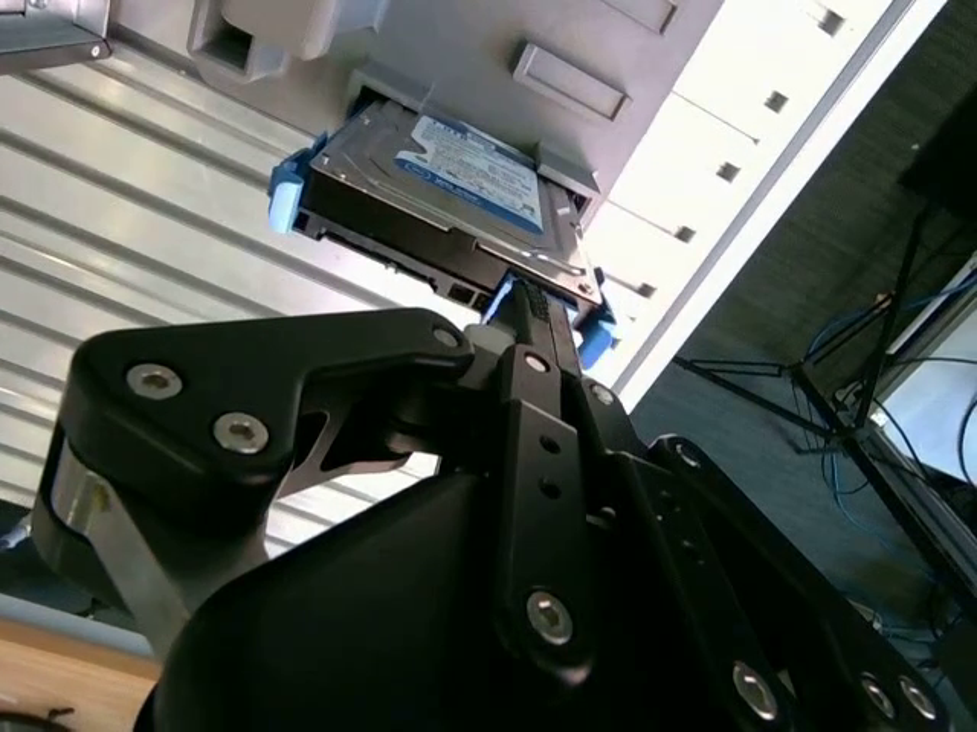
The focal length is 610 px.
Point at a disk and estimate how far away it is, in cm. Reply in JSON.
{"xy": [460, 183], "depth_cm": 22.0}
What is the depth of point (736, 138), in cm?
31.5
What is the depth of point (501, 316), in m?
0.156
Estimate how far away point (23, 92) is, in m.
0.313
